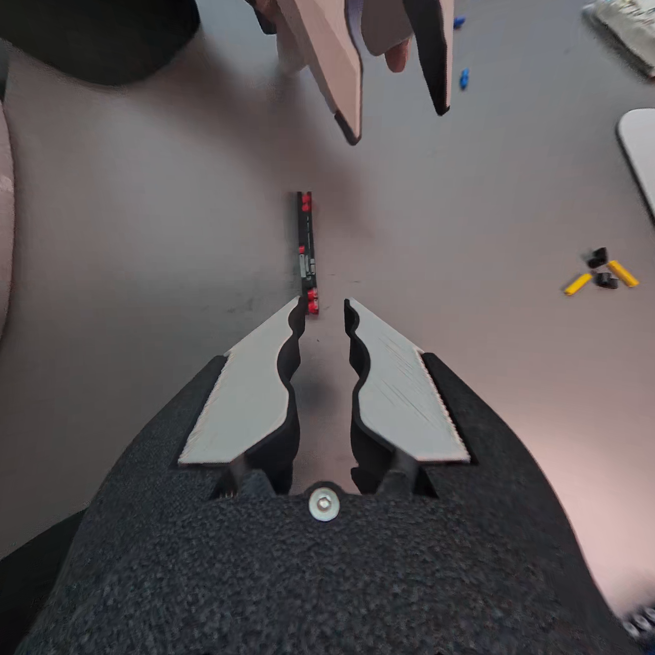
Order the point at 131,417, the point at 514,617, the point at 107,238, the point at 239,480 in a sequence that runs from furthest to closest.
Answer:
the point at 107,238 → the point at 131,417 → the point at 239,480 → the point at 514,617

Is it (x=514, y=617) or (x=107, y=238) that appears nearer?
(x=514, y=617)

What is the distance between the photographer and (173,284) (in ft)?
0.59

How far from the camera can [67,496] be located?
0.15m

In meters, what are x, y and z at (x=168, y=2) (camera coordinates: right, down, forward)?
(-0.127, -0.260, 0.220)

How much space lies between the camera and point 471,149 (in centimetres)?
22.5

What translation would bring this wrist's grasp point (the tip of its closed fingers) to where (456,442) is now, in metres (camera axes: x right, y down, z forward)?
(0.032, 0.042, -0.086)

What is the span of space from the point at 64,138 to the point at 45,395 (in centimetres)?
18.2

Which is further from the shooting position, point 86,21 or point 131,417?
point 86,21

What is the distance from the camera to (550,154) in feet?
0.75

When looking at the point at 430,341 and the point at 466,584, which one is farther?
the point at 430,341

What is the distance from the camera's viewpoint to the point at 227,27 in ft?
0.78

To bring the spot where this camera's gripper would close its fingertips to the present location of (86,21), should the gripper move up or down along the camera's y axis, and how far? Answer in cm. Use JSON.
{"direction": "up", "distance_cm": 21.4}

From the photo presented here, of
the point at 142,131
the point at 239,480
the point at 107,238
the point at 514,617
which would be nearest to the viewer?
the point at 514,617

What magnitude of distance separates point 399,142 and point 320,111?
0.227 feet

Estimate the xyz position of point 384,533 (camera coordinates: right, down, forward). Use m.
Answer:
(0.010, 0.036, 0.048)

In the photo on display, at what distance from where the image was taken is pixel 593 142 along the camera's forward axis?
9.31 inches

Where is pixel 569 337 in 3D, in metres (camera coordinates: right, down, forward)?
(0.168, 0.007, 0.190)

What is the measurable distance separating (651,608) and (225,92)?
437 millimetres

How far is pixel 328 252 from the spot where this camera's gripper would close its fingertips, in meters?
0.06

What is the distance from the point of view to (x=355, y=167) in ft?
0.69

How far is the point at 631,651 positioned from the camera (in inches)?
1.56

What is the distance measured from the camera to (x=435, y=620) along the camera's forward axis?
39mm

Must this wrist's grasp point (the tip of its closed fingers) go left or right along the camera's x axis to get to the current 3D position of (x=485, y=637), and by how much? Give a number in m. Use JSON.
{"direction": "right", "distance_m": 0.022}

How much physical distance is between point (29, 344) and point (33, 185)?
11.2 cm

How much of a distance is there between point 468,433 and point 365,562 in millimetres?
40

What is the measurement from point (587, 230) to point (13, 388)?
40.0cm
